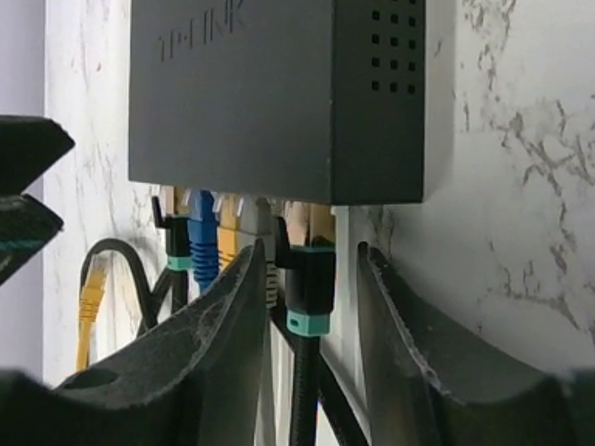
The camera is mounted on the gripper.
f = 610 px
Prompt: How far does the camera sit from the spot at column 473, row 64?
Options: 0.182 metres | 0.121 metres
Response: 0.121 metres

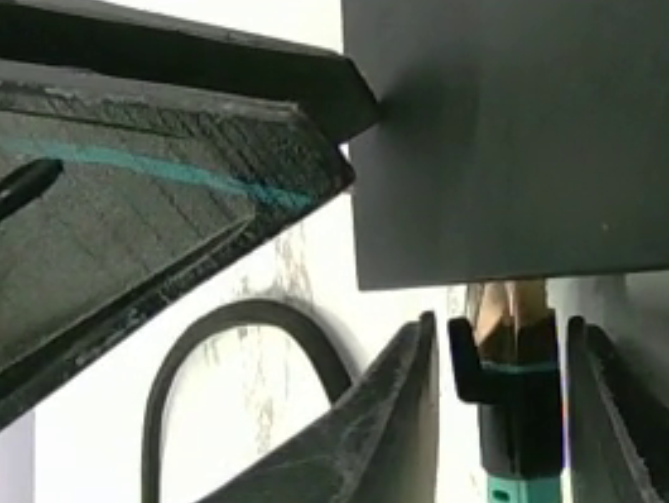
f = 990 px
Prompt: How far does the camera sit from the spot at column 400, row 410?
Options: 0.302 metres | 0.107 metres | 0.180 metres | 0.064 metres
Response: 0.107 metres

